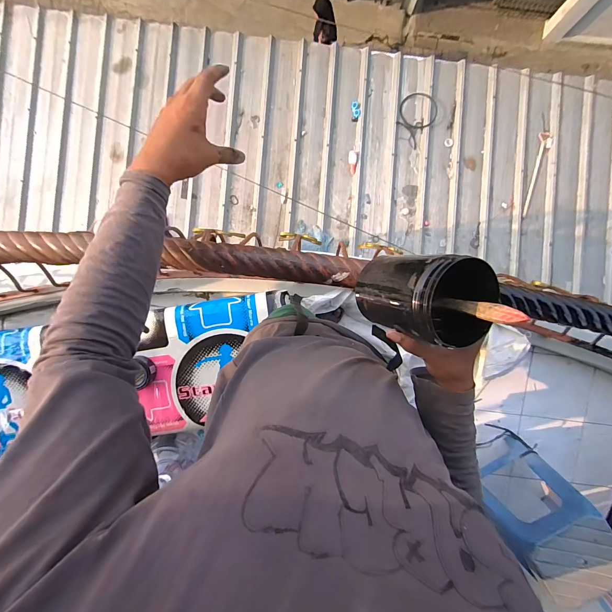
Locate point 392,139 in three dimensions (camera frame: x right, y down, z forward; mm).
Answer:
(653, -1256, 2400)

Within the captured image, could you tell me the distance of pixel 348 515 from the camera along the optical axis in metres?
0.204

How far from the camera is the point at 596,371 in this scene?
1395 millimetres

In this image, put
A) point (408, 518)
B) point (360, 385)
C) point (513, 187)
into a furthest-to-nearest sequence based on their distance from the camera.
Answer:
1. point (513, 187)
2. point (360, 385)
3. point (408, 518)

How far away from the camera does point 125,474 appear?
222mm

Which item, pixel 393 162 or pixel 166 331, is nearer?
pixel 166 331

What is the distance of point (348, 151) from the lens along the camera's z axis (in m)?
2.373

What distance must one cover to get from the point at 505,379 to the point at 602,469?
2.311 ft

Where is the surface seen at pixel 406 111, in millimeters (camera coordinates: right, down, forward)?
(759, -1464, 2405)

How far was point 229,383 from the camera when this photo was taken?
1.393 feet

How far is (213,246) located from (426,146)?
2460 mm

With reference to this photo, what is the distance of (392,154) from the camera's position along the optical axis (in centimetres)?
239.8

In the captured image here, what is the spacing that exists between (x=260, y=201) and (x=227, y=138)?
52.7cm

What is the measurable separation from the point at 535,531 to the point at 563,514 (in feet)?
0.374

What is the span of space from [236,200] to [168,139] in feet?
7.062

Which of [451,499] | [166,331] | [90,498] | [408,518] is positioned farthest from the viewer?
[166,331]

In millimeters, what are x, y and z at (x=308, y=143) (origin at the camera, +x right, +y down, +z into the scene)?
(25, -1221, 2410)

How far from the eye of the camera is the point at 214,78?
15.45 inches

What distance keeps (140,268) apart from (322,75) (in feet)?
8.874

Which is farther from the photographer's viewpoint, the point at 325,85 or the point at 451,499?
the point at 325,85

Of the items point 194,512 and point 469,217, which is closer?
point 194,512

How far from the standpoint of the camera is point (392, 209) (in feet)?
7.795

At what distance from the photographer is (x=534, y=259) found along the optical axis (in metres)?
2.375
